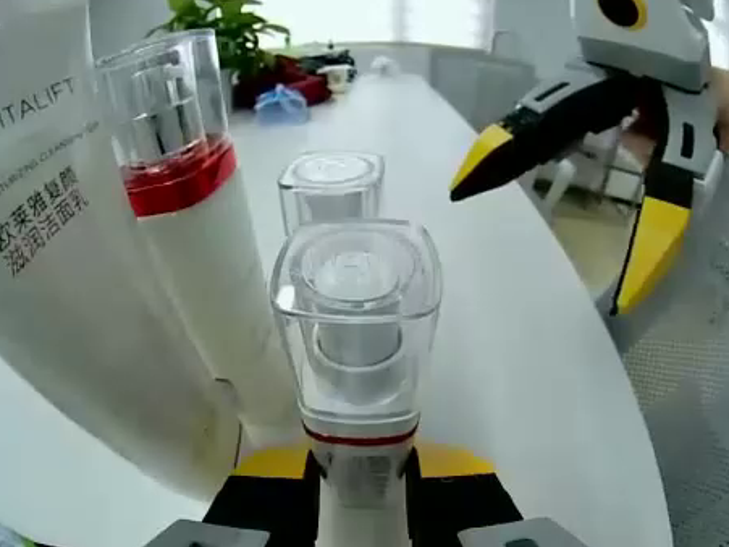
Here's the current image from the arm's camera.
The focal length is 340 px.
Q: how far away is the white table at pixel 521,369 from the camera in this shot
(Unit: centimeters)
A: 18.1
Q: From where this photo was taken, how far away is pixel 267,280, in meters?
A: 0.245
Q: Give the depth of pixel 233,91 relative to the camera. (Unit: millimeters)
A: 763
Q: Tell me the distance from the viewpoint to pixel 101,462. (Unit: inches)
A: 4.9
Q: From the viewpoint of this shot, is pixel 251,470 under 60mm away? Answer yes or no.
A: No
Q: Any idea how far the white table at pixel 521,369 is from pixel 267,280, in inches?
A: 7.2
